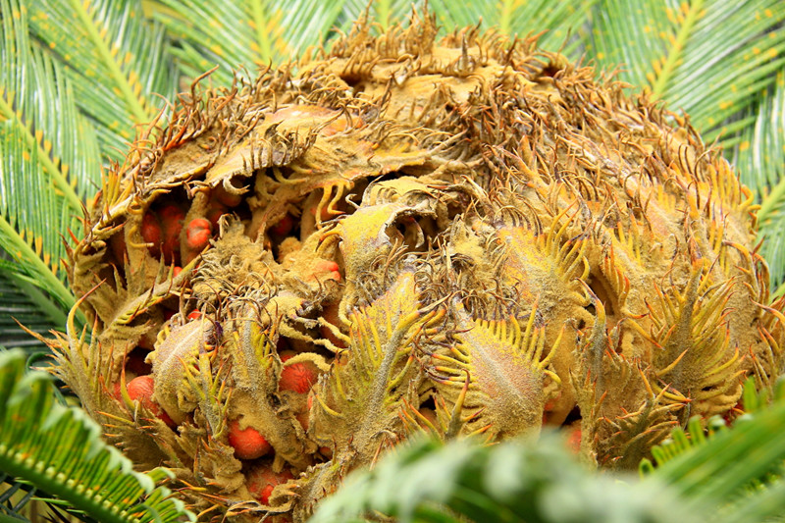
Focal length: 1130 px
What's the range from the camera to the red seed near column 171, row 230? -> 65.0 cm.
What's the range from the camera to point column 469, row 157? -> 65.5 cm.
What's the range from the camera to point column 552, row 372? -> 56.4 cm.
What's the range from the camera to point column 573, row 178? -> 61.8 cm.
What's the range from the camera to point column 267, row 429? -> 57.7 cm.
